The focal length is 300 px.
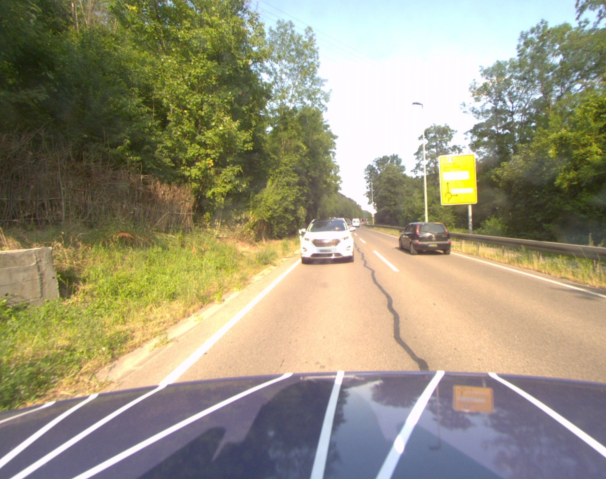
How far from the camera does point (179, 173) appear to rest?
13052 mm

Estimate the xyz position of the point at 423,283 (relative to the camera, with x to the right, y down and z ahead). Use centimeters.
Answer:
(316, 114, 736)

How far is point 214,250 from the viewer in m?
11.8

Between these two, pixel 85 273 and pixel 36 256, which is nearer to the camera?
pixel 36 256

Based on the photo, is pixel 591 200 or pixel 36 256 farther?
pixel 591 200

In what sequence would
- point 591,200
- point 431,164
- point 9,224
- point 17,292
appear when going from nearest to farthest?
point 17,292 < point 9,224 < point 591,200 < point 431,164

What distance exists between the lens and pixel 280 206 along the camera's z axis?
1956cm

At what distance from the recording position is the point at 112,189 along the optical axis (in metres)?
8.49

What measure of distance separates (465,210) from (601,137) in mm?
29332

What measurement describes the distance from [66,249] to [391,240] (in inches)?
779

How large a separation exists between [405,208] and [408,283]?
40.6m

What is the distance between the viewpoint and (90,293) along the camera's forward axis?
576cm

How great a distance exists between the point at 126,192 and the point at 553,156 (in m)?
13.7

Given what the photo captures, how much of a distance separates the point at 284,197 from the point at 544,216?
1464cm

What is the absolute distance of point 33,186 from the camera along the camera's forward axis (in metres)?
6.73

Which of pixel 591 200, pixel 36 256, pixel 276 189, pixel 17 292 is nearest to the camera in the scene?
pixel 17 292

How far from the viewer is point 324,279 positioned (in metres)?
8.50

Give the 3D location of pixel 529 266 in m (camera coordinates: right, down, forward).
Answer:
(6.92, 0.84, 8.20)

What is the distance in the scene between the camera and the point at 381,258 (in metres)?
12.3

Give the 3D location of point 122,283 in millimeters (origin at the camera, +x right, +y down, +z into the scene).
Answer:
(-3673, 894, 6749)

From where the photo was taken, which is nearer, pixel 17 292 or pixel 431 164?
pixel 17 292

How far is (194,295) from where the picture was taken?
5882 millimetres

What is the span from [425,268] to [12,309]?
9340 mm
